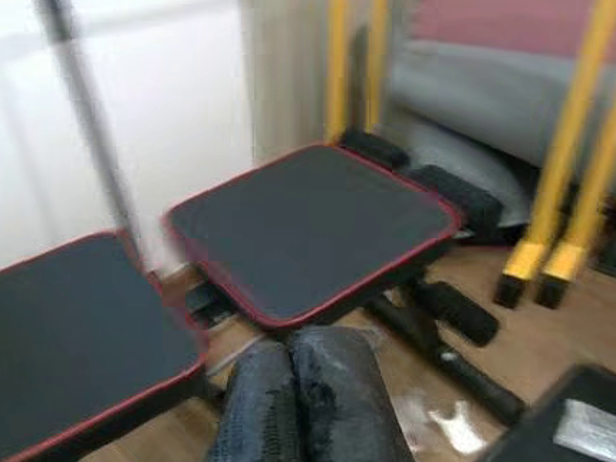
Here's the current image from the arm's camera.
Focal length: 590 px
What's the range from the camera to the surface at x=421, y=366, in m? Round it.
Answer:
1.16m
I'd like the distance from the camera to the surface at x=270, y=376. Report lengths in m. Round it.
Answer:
0.08m
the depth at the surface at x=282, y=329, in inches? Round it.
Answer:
26in
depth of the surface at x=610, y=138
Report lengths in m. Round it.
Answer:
1.18m
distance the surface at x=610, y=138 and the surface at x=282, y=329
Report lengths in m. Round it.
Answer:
0.86m
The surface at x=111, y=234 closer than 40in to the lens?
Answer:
yes
